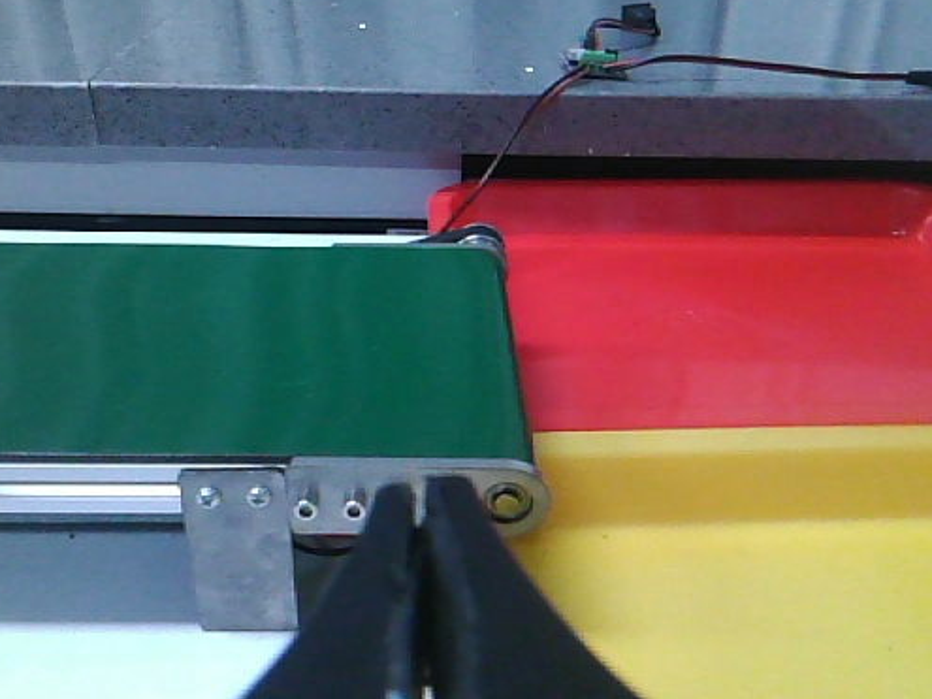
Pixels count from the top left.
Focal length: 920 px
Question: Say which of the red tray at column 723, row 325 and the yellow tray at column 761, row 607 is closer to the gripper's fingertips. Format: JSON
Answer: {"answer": "yellow tray"}

